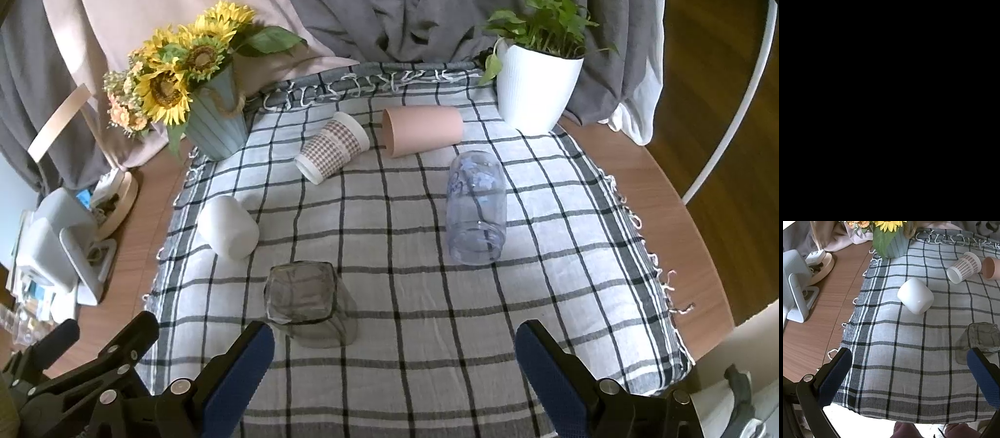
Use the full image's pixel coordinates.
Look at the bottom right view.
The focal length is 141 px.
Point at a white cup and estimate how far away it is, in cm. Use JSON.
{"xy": [915, 295], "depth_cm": 29.8}
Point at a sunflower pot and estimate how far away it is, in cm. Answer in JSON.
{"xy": [894, 243], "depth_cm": 41.5}
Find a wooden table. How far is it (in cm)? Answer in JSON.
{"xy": [803, 336], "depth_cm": 31.7}
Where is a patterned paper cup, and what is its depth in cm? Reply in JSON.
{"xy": [964, 267], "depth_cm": 35.3}
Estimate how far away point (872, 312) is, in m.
0.345
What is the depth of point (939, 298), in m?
0.362
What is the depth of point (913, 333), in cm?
31.0
